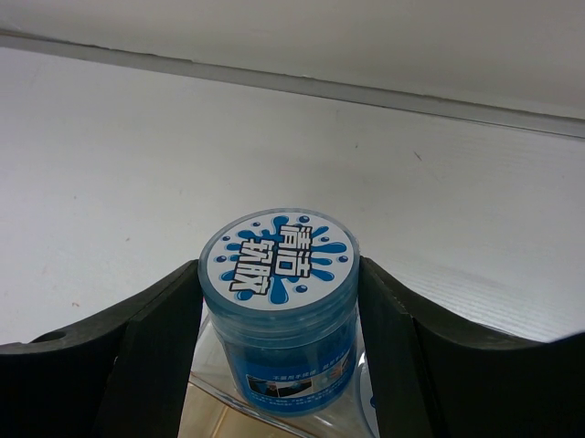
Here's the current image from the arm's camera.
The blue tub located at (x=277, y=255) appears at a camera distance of 126 mm.
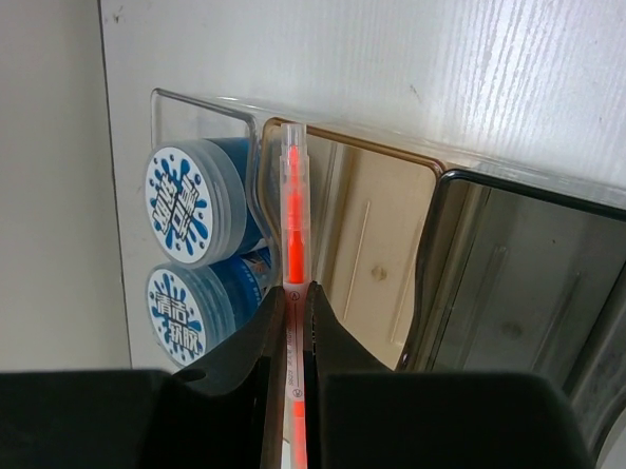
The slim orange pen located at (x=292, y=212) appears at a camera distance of 129 mm.
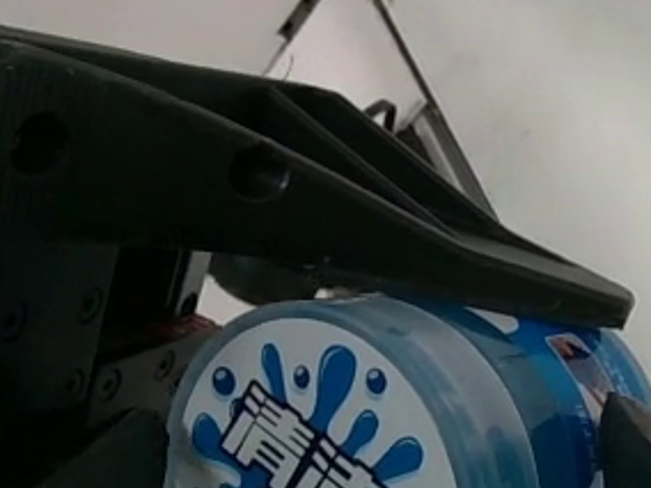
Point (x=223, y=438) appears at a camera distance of 147 mm.
